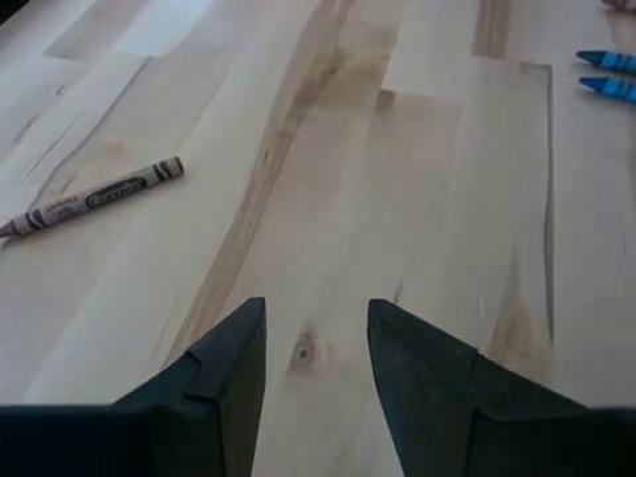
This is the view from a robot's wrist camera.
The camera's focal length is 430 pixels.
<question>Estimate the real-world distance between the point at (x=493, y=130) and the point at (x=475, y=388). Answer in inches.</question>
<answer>Straight line: 7.3 inches.</answer>
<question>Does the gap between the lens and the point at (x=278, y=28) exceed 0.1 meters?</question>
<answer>Yep.</answer>
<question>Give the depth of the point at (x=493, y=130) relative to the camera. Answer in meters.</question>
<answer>0.222 meters.</answer>
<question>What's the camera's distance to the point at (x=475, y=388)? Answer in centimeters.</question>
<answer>Somewhere near 6.5 centimeters.</answer>
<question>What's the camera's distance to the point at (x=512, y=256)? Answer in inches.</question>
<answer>Roughly 7.1 inches from the viewpoint.</answer>
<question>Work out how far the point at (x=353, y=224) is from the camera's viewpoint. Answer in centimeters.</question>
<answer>I'd say 18.9 centimeters.</answer>
